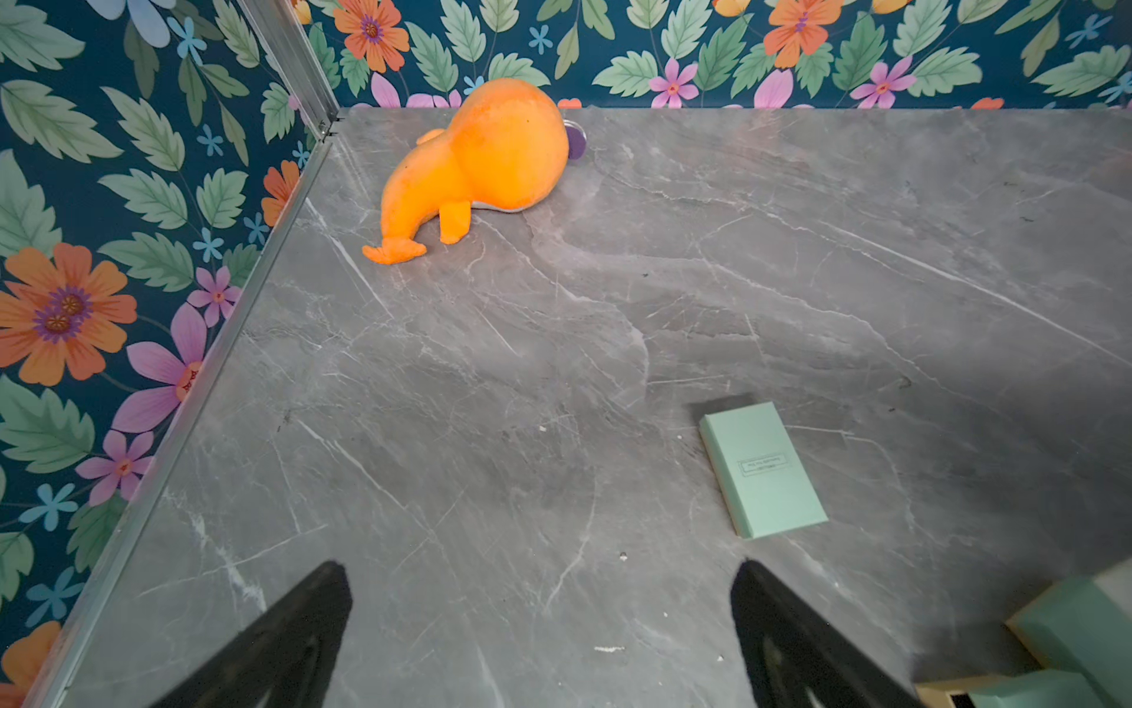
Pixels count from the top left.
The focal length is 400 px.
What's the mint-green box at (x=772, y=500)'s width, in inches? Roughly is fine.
2 inches
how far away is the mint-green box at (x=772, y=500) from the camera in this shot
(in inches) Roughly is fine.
10 inches
